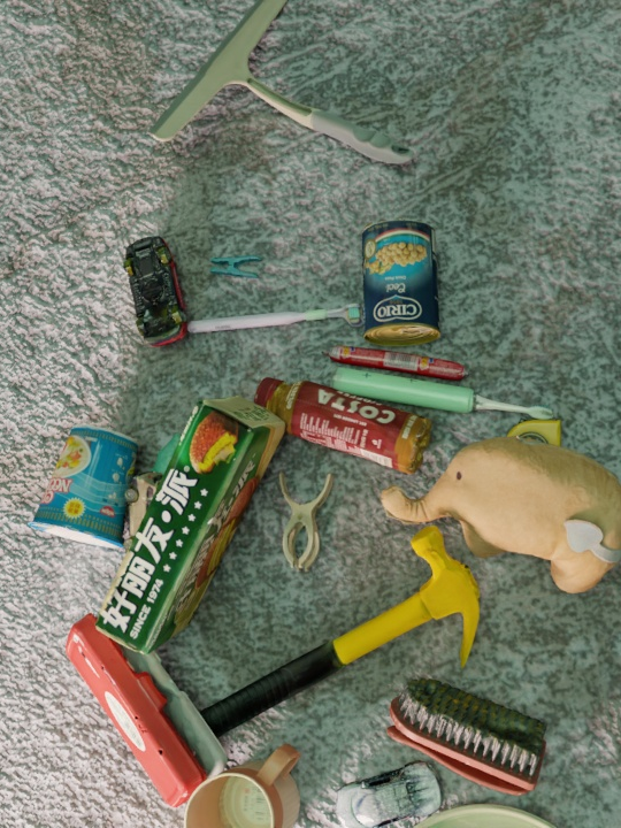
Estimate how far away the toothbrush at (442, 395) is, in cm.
104.1
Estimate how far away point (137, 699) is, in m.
0.997
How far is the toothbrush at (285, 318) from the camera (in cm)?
109.6
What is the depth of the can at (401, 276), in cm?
104.5
